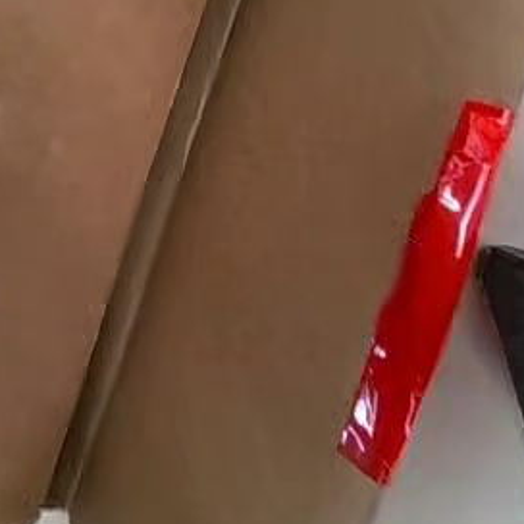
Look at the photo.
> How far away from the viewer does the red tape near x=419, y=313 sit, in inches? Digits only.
3.3
